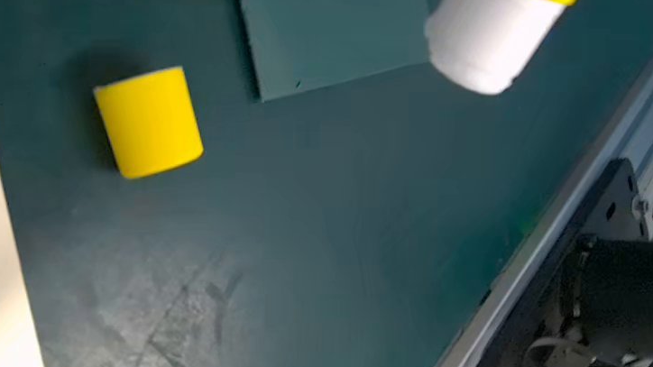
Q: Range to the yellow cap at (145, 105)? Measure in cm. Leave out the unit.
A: 16.7
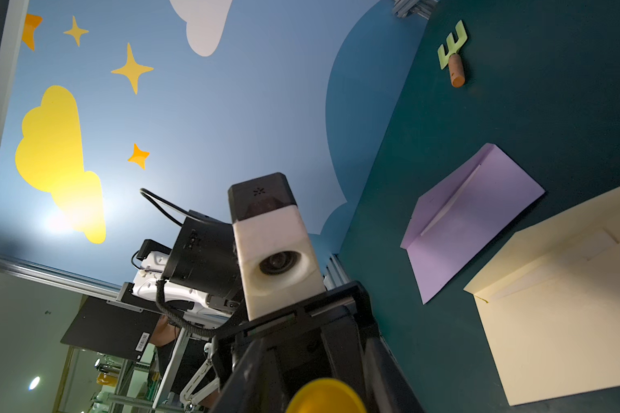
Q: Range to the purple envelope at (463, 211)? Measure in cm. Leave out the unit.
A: 40.6
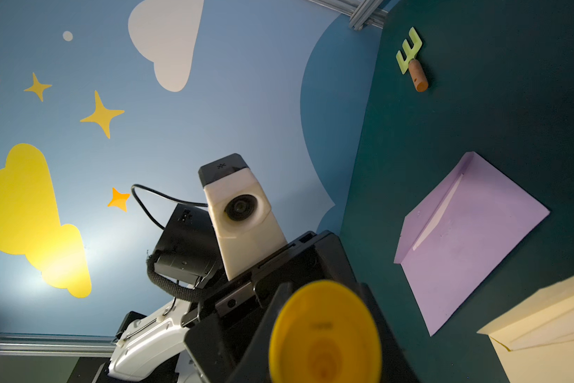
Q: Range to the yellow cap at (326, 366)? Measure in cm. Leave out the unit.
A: 6.5
